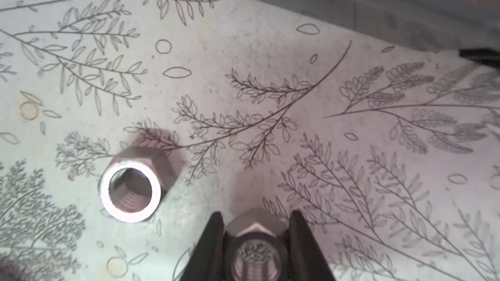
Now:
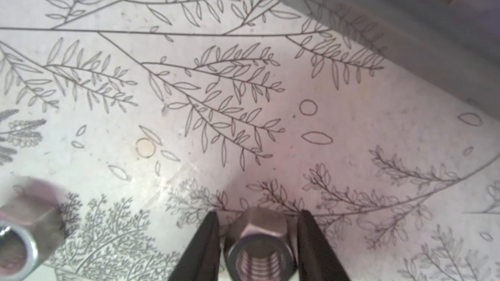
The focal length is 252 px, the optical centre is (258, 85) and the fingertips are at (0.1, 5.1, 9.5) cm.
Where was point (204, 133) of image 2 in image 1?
[77, 87]
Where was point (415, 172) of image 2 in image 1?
[271, 87]
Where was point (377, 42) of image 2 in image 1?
out of view
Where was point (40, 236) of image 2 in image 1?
out of view
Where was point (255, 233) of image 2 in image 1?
[126, 168]
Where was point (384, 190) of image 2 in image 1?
[247, 109]
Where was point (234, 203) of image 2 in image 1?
[116, 147]
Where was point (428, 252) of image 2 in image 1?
[301, 162]
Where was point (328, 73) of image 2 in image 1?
[175, 12]
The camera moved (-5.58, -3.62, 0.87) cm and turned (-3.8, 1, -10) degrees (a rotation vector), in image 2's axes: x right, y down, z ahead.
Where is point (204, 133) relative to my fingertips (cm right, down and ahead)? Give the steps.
Same point in image 1: (77, 87)
Lens distortion: small
Without the rotation = (77, 87) rotated by (3.8, -1, 10) degrees = (73, 38)
Parallax in x = 73 - 204 = -131 px
Pixels from centre = 73 - 258 = -185 px
Depth = (focal length * move right - pixels from centre * move ahead) / parallax = (252 * (-5.58) - (-185) * 0.87) / (-131) = (-1406.16 - (-160.95)) / (-131) = -1245.21 / (-131) = 9.5 cm
Right of the camera = (x - centre x) * depth / focal length = (204 - 258) * 9.5 / 252 = -2.0 cm
Down from the camera = (y - centre y) * depth / focal length = (133 - 85) * 9.5 / 252 = 1.8 cm
From the fingertips = (right, down, depth) - fingertips = (-2.0, 1.8, 9.5) - (0.1, 5.1, 9.5) = (-2.1, -3.3, 0.0) cm
Between the fingers? no
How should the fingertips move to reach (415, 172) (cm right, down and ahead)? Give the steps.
Same point in image 1: (271, 87)
Lens distortion: small
Without the rotation = (271, 87) rotated by (3.8, -1, 10) degrees = (268, 72)
Parallax in x = 268 - 415 = -147 px
Pixels from centre = 268 - 258 = 10 px
Depth = (focal length * move right - pixels from centre * move ahead) / parallax = (252 * (-5.58) - 10 * 0.87) / (-147) = (-1406.16 - 8.7) / (-147) = -1414.86 / (-147) = 9.6 cm
Right of the camera: about 6.1 cm
Down from the camera: about 3.1 cm
From the fingertips = (right, down, depth) - fingertips = (6.1, 3.1, 9.6) - (0.1, 5.1, 9.5) = (6.0, -2.0, 0.1) cm
Between the fingers? no
